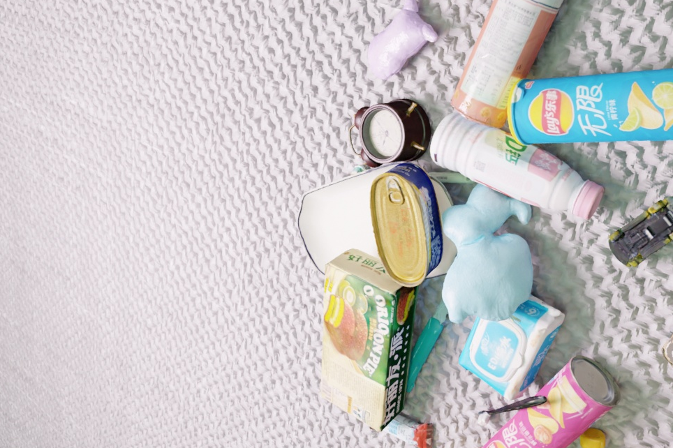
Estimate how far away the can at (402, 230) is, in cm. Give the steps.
Endpoints: (396, 164), (417, 283)
Actual size ≈ 14.7 cm
Size in the image = √((417 - 396)² + (283 - 164)²) = 121 px
Focal length ≈ 640 px
Depth = focal length · actual size / size in the image = 640 · 14.7 / 121 = 77.8 cm
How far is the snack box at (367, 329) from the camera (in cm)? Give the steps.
Endpoints: (372, 256), (359, 420)
Actual size ≈ 22.6 cm
Size in the image = √((372 - 359)² + (420 - 256)²) = 165 px
Depth = focal length · actual size / size in the image = 640 · 22.6 / 165 = 87.7 cm
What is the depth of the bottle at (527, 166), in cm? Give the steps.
Endpoints: (434, 130), (599, 204)
Actual size ≈ 20.5 cm
Size in the image = √((599 - 434)² + (204 - 130)²) = 181 px
Depth = focal length · actual size / size in the image = 640 · 20.5 / 181 = 72.5 cm
